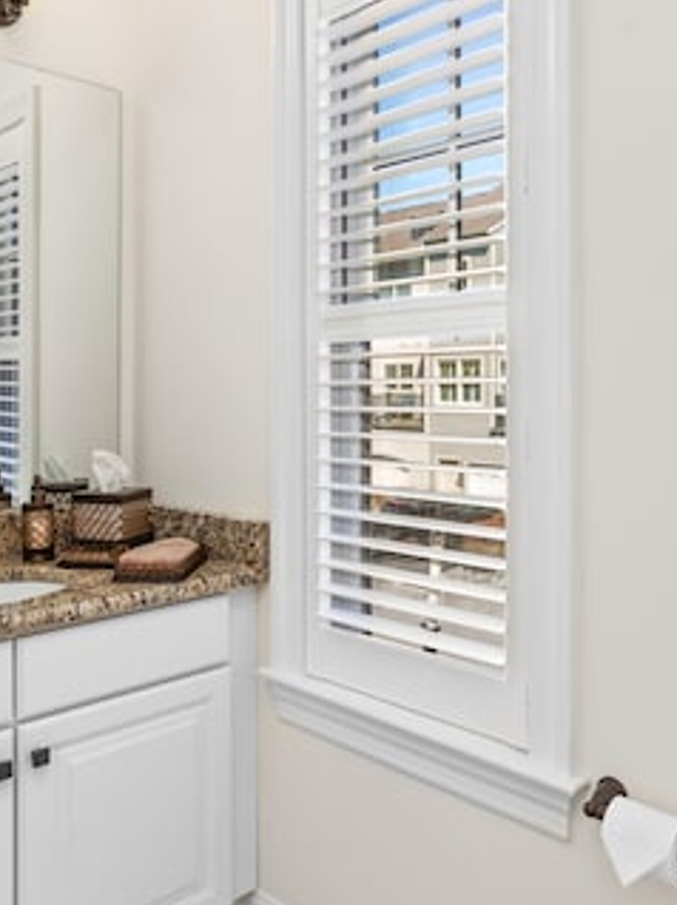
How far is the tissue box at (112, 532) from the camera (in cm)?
217.6
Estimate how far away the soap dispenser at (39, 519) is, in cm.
217.6
